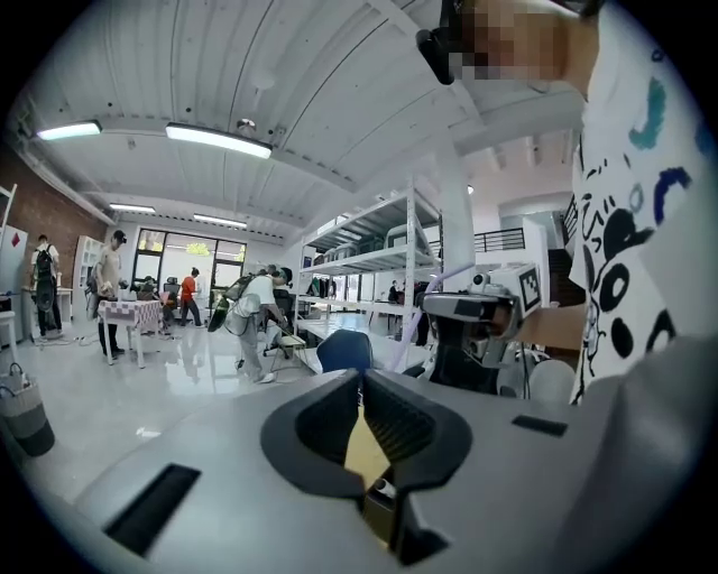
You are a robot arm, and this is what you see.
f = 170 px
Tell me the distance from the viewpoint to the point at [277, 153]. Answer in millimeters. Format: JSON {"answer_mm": 1772}
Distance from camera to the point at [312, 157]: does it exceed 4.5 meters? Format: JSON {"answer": false}
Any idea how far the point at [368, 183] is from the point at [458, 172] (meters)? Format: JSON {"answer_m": 1.406}
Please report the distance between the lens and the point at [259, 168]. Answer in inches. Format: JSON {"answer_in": 84.5}
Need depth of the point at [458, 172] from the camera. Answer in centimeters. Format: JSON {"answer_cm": 127.7}
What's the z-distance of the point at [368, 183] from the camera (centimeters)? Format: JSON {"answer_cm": 233.2}
